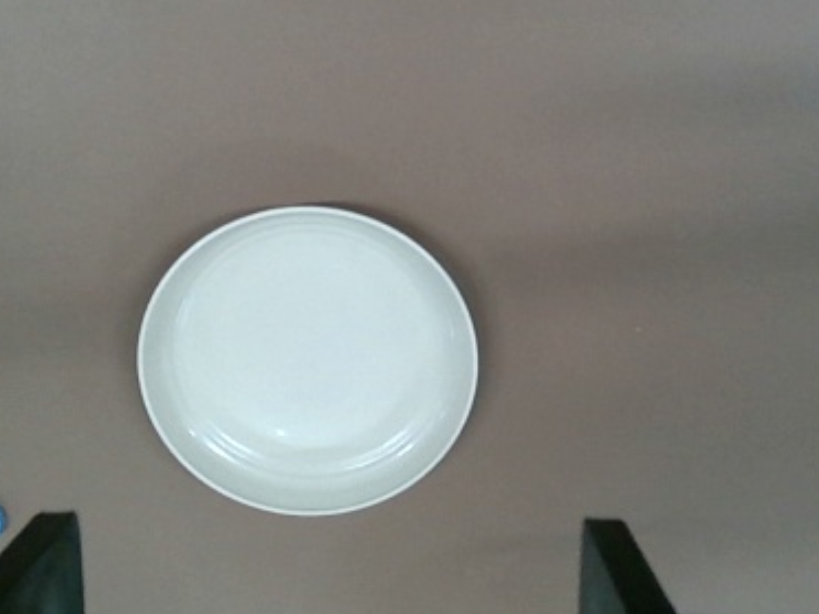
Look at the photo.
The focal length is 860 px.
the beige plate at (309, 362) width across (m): 0.199
